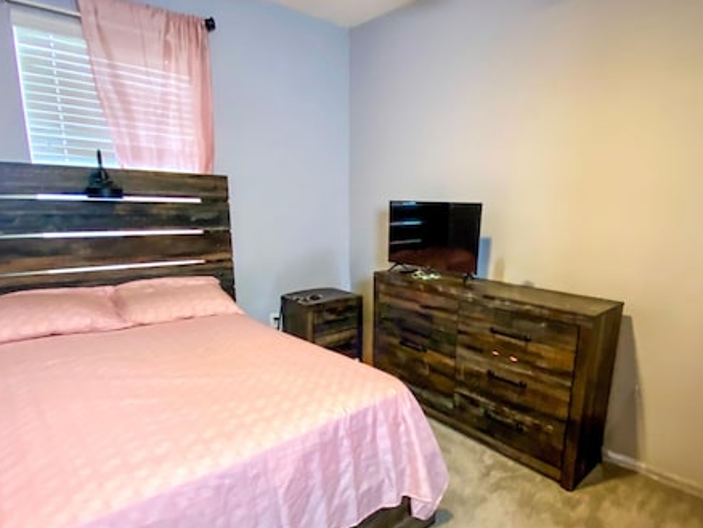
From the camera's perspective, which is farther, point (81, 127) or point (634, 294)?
point (81, 127)

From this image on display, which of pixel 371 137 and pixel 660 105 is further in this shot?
pixel 371 137

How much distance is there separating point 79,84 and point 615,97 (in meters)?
2.92

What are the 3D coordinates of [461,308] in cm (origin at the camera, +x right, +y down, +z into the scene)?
(65, 27, 248)

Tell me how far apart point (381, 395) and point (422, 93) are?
2.37m

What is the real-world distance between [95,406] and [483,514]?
1.65 metres

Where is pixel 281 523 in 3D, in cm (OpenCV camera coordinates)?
(-21, 80, 133)

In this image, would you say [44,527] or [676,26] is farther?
[676,26]

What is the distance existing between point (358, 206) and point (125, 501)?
9.97ft

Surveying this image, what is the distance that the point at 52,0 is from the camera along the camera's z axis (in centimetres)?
269

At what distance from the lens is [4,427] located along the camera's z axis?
1467 mm

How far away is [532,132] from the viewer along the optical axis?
2583 mm

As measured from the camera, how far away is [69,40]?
9.05 ft

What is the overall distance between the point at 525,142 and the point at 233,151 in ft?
6.55

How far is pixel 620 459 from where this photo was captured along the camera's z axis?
2.23 m

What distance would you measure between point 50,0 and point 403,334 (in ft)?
8.74

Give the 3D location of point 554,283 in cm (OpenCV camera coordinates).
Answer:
(121, 12, 250)

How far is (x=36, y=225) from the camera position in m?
2.66

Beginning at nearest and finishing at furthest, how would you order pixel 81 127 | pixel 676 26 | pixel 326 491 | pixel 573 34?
pixel 326 491 → pixel 676 26 → pixel 573 34 → pixel 81 127

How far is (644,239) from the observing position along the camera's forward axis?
213 cm

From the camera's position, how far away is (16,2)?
2604 mm

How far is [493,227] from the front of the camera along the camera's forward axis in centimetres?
280

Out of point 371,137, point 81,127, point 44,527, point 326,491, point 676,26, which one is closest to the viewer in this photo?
point 44,527
